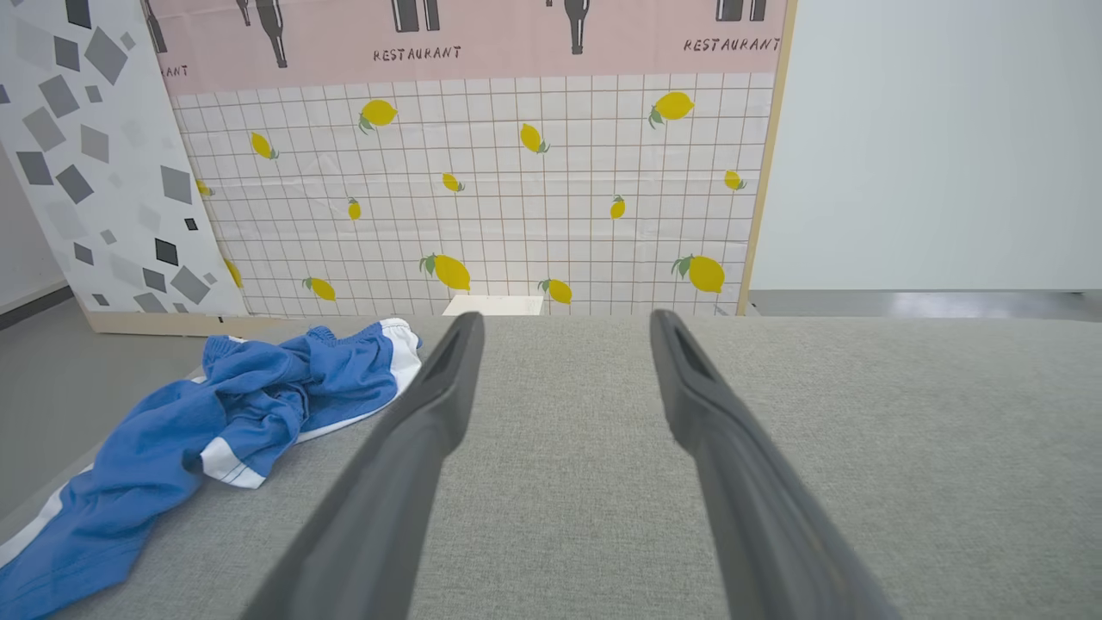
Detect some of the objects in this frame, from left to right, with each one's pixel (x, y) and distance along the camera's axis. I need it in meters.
1. blue cloth garment: [255, 400], 0.286 m
2. lemon print partition panel: [606, 158], 0.854 m

